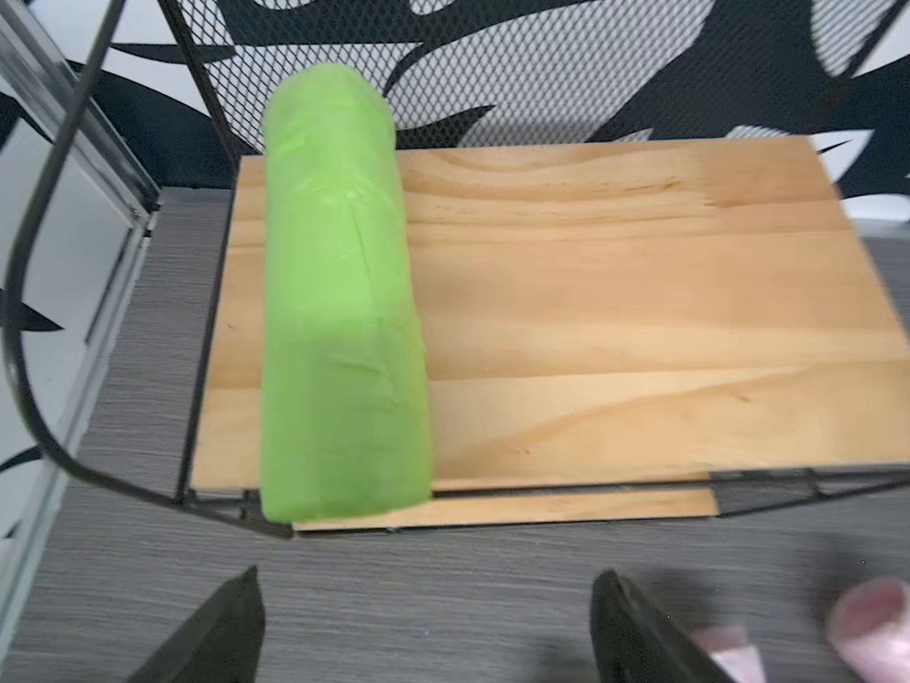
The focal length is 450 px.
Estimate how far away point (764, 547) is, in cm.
30.5
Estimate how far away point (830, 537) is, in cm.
30.6
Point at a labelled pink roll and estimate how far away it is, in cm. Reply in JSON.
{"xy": [893, 636], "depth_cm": 24.6}
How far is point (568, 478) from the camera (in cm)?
16.5
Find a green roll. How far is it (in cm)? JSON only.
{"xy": [346, 394], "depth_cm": 13.0}
